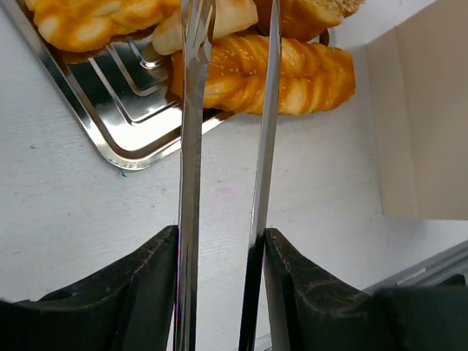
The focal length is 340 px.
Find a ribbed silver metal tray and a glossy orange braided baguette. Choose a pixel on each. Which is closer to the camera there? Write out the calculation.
Ribbed silver metal tray: at (113, 87), depth ~ 33.9 cm
Glossy orange braided baguette: at (318, 80), depth ~ 39.6 cm
Comparison: 33.9 < 39.6
Closer: ribbed silver metal tray
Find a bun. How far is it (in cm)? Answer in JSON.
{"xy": [312, 9], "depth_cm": 35.2}
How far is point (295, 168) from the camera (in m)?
0.443
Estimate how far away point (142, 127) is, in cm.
35.1
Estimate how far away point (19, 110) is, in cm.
30.1
